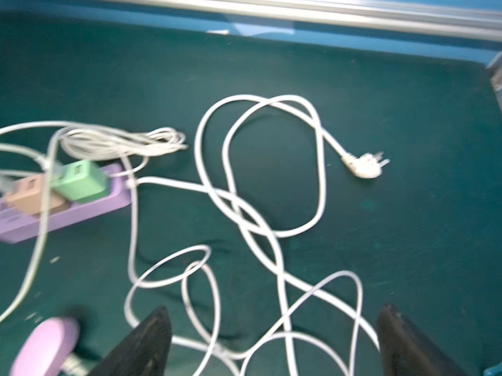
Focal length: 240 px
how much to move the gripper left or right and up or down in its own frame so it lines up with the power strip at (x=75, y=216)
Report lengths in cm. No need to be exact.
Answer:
26 cm left, 9 cm down.
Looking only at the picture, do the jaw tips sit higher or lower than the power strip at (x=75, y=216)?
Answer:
Lower.
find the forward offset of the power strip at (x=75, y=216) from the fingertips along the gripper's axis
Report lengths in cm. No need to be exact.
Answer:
About 20 cm.
